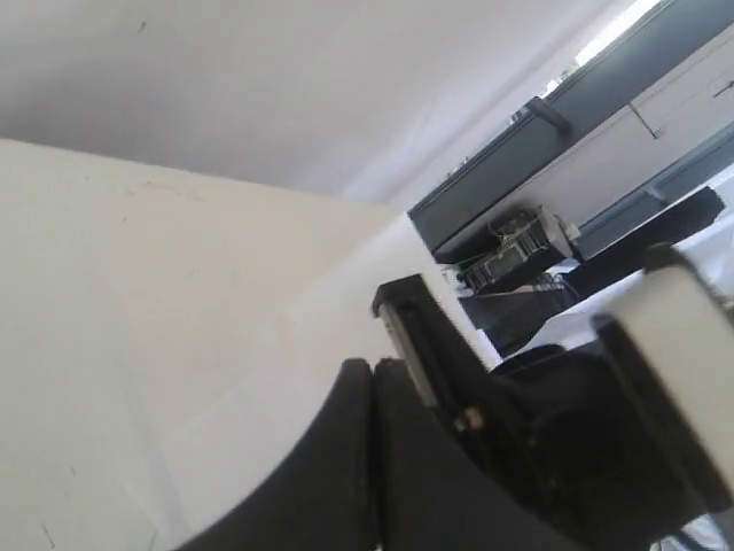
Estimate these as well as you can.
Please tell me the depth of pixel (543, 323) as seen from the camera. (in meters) 3.086
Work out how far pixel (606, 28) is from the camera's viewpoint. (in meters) 0.881
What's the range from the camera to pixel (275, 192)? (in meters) 0.680
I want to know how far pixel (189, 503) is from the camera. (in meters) 0.371
